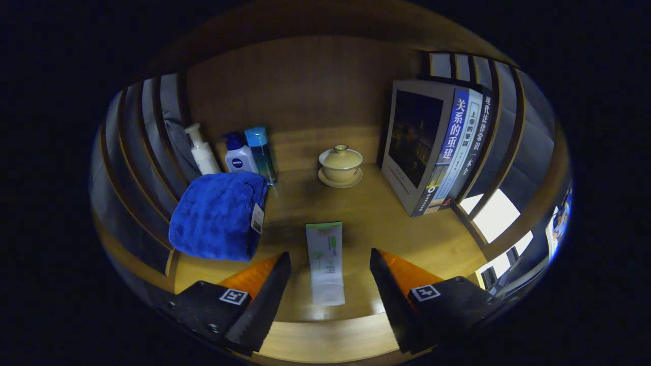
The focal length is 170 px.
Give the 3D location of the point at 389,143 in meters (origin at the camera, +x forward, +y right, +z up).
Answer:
(0.327, 0.127, 0.113)

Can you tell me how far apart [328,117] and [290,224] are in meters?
0.26

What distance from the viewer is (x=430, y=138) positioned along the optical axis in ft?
0.64

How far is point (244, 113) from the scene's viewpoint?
11.04 inches

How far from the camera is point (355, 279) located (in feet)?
0.63

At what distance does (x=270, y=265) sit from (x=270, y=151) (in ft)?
1.01

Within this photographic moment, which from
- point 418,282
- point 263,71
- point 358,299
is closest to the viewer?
point 418,282

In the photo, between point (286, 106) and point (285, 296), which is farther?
point (286, 106)

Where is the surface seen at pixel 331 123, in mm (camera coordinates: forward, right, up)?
(334, 3, 165)

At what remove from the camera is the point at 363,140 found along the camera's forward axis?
37.5 centimetres

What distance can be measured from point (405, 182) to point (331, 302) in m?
0.26

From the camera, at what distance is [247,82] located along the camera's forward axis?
232 mm

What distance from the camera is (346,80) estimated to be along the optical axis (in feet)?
0.87

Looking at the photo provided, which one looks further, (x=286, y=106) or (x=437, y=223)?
(x=286, y=106)

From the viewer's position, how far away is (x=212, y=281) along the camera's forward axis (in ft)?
0.55

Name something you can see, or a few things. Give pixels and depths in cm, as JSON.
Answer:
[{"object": "blue cap", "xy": [234, 141], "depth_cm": 27.5}, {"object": "white pump bottle", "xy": [202, 151], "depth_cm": 27.0}, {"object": "blue bottle", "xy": [261, 152], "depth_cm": 29.3}, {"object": "saucer", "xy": [341, 185], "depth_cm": 33.2}, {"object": "wooden countertop", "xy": [376, 224], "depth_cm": 26.8}, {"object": "folded blue towel", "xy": [218, 214], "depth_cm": 21.2}]

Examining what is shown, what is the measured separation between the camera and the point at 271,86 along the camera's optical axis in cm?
25.2

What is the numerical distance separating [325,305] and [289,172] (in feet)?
1.10
